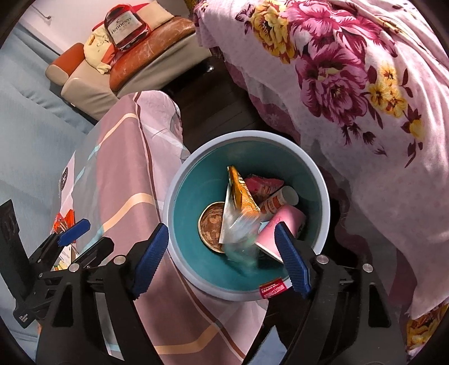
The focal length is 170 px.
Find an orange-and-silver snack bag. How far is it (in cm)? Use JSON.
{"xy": [238, 196], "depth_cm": 29.7}
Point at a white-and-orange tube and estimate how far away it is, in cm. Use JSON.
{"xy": [277, 202], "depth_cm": 31.1}
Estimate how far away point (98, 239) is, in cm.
23.2
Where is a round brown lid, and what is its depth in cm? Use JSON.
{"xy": [212, 221], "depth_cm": 33.3}
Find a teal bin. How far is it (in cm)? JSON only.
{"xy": [196, 196], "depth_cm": 31.3}
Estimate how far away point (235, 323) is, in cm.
19.9
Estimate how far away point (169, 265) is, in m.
0.196
